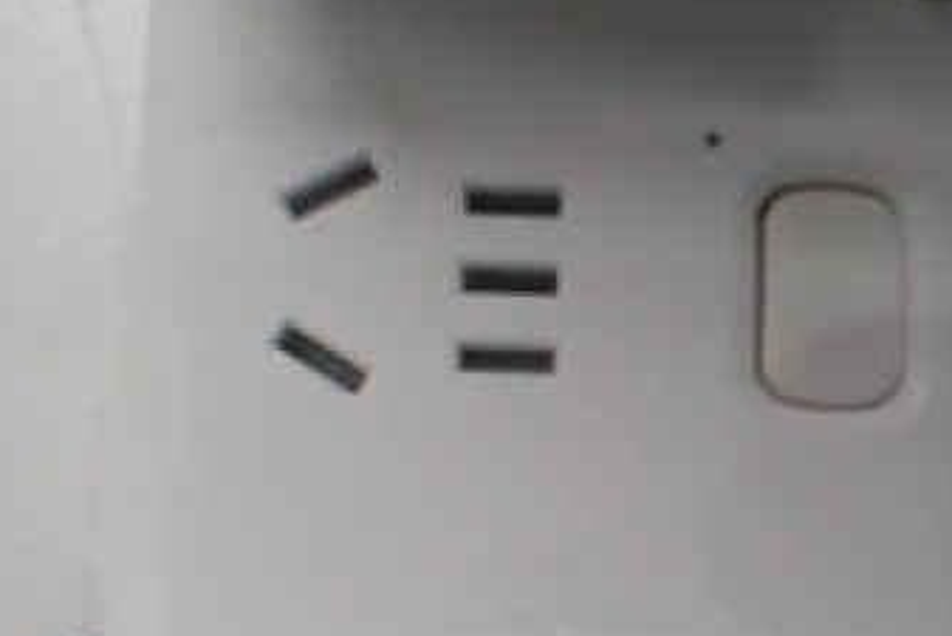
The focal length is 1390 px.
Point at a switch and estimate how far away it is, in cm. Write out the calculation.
Position in the image: (829, 238)
Edges: (831, 187), (831, 408)
Span in pixels = 408 - 187 = 221 px
Physical span ≈ 1.8 cm
Distance = focal length · physical span / span in pixels = 1390 · 1.8 / 221 = 11.3 cm
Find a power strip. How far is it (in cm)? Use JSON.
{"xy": [566, 530], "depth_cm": 10.4}
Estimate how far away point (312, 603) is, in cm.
10.0
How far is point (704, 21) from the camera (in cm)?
11.2
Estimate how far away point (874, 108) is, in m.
0.11
